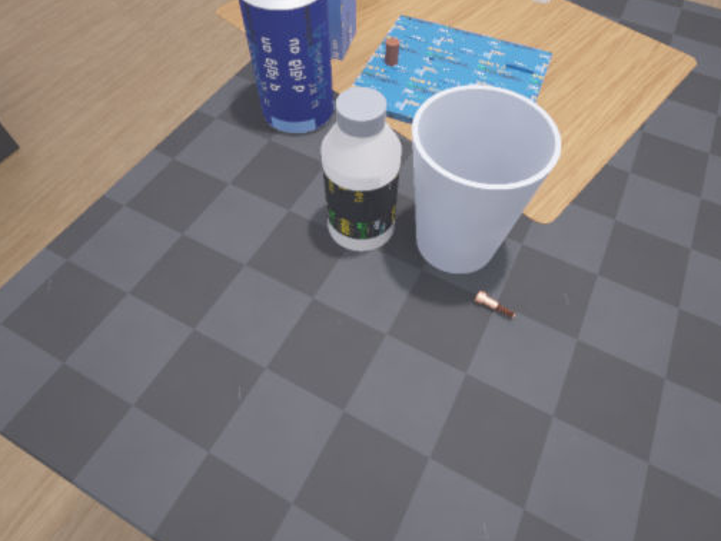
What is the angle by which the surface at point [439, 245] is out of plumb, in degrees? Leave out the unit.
7
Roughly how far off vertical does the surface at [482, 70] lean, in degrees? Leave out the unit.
90
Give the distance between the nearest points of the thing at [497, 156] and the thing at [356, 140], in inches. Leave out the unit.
0.3
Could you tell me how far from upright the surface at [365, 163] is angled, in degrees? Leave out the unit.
30
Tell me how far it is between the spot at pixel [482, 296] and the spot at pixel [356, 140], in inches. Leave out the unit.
5.5
